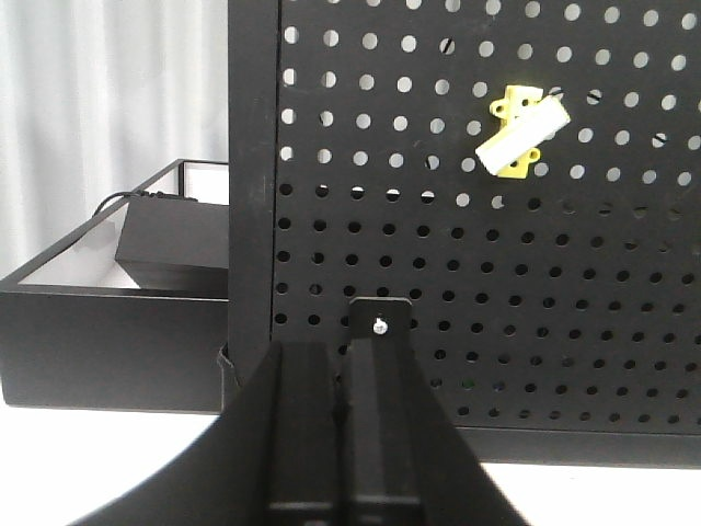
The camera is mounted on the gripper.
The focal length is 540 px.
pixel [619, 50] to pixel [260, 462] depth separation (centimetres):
15.0
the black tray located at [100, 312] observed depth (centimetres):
28.6
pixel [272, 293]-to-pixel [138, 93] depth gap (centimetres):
66.6
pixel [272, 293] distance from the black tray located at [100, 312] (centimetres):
10.2
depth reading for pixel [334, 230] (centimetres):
24.3
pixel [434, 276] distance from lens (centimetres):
25.2
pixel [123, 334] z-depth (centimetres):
29.1
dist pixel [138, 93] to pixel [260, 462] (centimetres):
95.0
